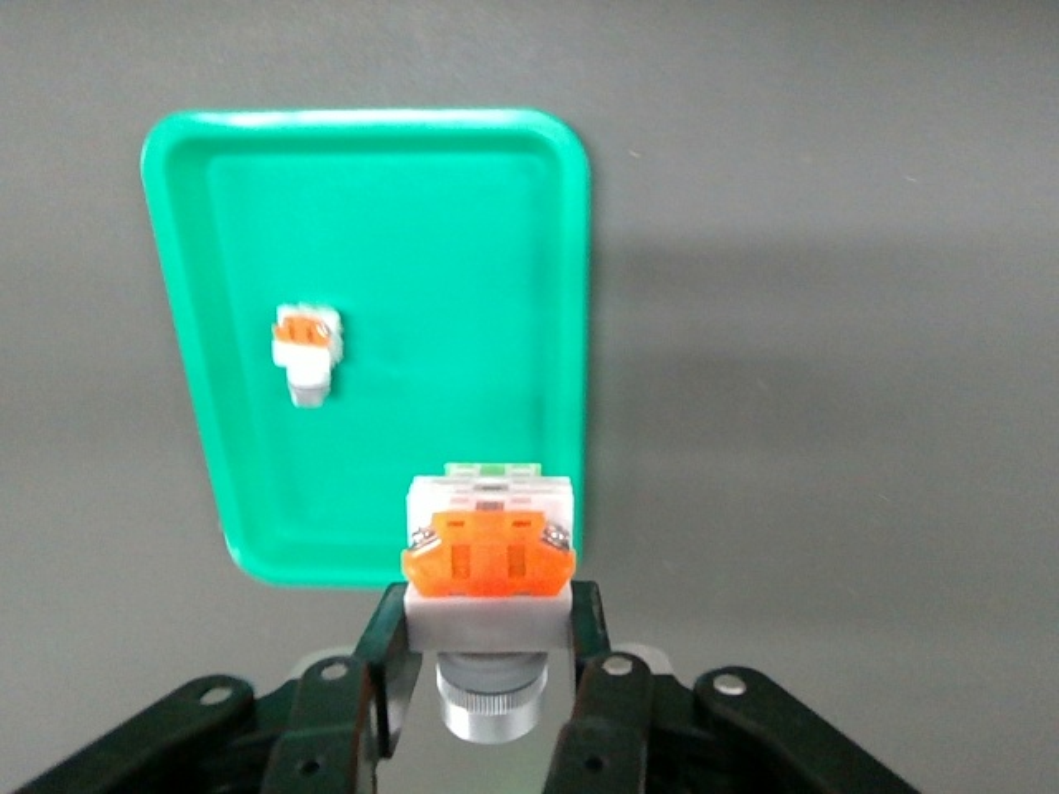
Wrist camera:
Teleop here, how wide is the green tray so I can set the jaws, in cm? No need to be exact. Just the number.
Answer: 26
